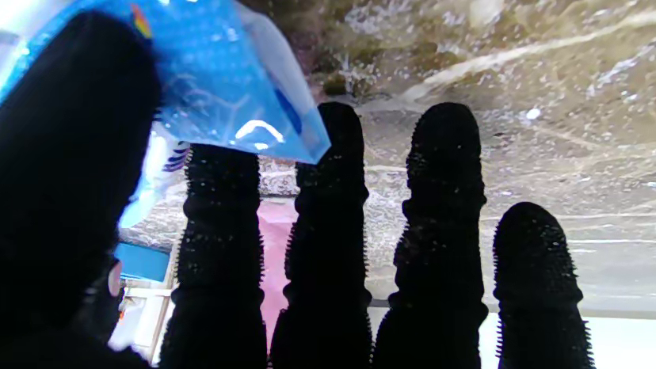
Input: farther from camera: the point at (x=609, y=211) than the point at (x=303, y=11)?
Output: yes
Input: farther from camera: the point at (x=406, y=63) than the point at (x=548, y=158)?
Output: no
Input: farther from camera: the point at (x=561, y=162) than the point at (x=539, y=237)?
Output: yes
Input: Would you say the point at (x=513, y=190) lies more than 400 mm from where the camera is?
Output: no
